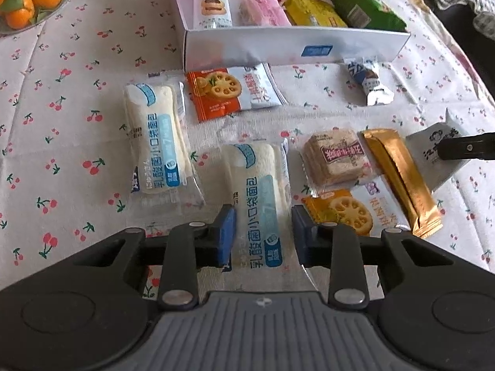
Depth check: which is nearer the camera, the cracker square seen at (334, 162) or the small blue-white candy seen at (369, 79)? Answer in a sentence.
Between the cracker square seen at (334, 162) and the small blue-white candy seen at (369, 79), the one closer to the camera is the cracker square.
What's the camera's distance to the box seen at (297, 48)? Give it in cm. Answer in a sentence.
The box seen at (297, 48) sits 25.6 cm from the camera.
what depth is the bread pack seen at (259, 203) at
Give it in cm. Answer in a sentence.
The distance between the lens and the bread pack seen at (259, 203) is 14.3 cm.
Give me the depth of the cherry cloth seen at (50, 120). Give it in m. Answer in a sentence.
The z-distance from the camera to the cherry cloth seen at (50, 120) is 0.192 m.
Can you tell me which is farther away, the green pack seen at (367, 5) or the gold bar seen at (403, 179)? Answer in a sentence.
In terms of distance to the camera, between the green pack seen at (367, 5) and the gold bar seen at (403, 179) the larger belongs to the green pack.
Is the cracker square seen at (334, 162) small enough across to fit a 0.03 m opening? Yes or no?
no
